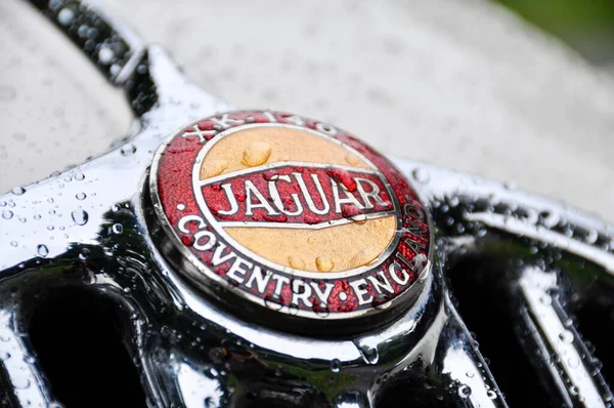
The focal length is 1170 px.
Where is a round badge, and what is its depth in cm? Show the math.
Position in the image: (289, 215)
Edges: (151, 170), (428, 264)
Apparent size = √((428 - 151)² + (264 - 170)²) = 293 px
Actual size ≈ 5.6 cm
Depth = focal length · actual size / apparent size = 1170 · 5.6 / 293 = 22.4 cm
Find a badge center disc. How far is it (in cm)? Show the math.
Position in the image: (297, 200)
Edges: (196, 161), (395, 237)
Apparent size = √((395 - 196)² + (237 - 161)²) = 213 px
Actual size ≈ 4.2 cm
Depth = focal length · actual size / apparent size = 1170 · 4.2 / 213 = 23.1 cm
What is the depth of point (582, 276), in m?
0.277
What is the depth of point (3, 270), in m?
0.215
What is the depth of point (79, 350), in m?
0.227
